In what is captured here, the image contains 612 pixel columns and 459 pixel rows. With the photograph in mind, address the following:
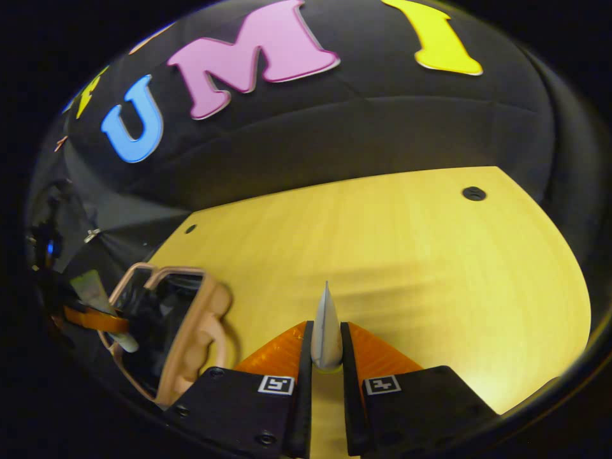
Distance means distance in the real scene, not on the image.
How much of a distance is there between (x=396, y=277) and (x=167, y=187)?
76.4 cm

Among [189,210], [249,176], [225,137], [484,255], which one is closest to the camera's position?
[484,255]

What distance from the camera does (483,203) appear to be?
0.282 m

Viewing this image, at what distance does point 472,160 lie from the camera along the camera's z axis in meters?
0.361

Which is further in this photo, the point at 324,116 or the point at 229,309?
the point at 324,116

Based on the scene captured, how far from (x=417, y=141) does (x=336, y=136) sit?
186 mm

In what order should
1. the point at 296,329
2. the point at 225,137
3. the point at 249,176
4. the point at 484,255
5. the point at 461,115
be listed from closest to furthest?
1. the point at 296,329
2. the point at 484,255
3. the point at 461,115
4. the point at 225,137
5. the point at 249,176

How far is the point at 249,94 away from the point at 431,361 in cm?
58.9

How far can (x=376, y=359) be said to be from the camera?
77mm

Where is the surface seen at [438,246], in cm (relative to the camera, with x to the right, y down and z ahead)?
(20.0, 2.8, 26.0)

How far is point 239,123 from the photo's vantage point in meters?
0.401

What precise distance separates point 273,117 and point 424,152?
1.171 ft

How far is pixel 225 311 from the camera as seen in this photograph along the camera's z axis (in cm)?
29.9

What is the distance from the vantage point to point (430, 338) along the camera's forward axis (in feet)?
0.539

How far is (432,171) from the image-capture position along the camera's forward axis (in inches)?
16.51

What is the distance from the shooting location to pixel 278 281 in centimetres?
32.4

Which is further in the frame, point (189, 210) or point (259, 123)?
point (189, 210)

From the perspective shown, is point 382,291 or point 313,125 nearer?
point 382,291

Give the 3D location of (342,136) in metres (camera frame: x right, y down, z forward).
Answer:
(0.077, -0.234, 0.404)

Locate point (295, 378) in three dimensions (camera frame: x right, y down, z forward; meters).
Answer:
(-0.007, 0.072, 0.065)

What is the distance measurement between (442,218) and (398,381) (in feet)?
1.094

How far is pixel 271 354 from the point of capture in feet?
0.282

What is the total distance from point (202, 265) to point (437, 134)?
2.126ft
